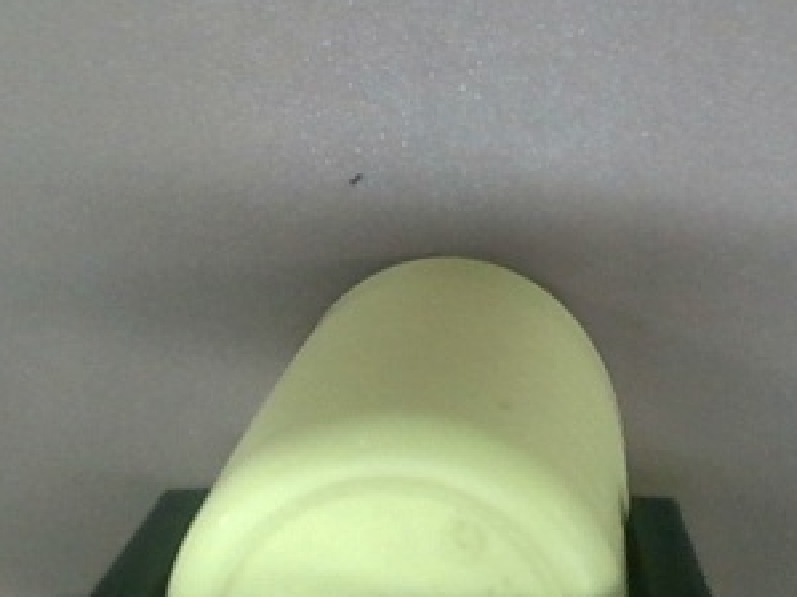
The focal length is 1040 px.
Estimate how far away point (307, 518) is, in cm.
12.0
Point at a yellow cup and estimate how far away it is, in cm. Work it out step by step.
Position in the image: (395, 587)
Edges: (190, 533), (622, 533)
Apparent size = 622 − 190 = 432 px
Physical size ≈ 5.2 cm
Depth = focal length × physical size ÷ apparent size = 1040 × 5.2 ÷ 432 = 12.5 cm
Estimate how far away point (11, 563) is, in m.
0.20
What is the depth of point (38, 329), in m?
0.20
